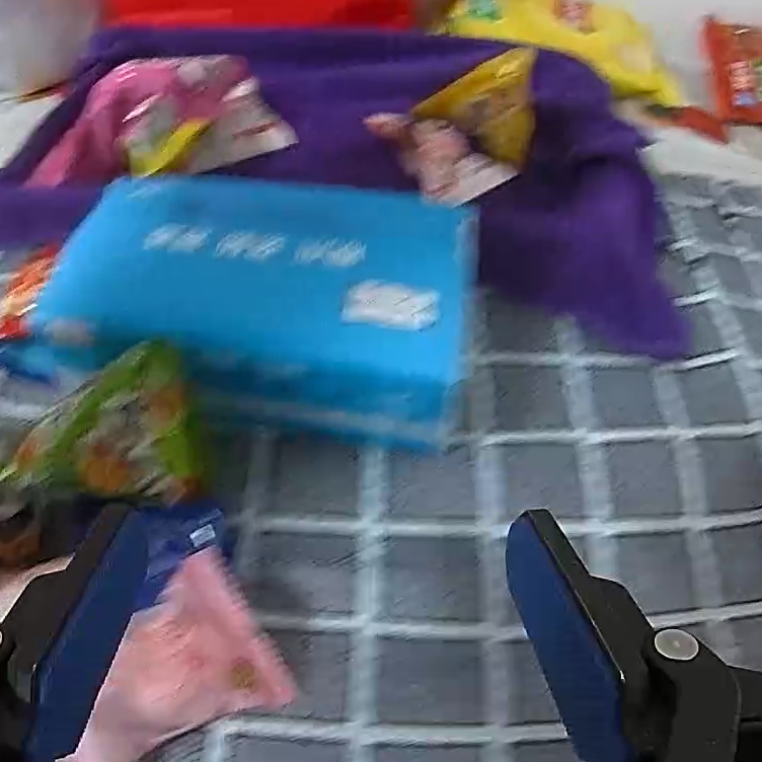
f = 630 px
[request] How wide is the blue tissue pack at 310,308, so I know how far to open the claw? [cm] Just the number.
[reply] 9.5
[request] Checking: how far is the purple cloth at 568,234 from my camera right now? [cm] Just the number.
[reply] 25.3
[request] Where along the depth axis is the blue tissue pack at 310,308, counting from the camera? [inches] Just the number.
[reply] 8.0
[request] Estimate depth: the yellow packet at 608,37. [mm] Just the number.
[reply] 397
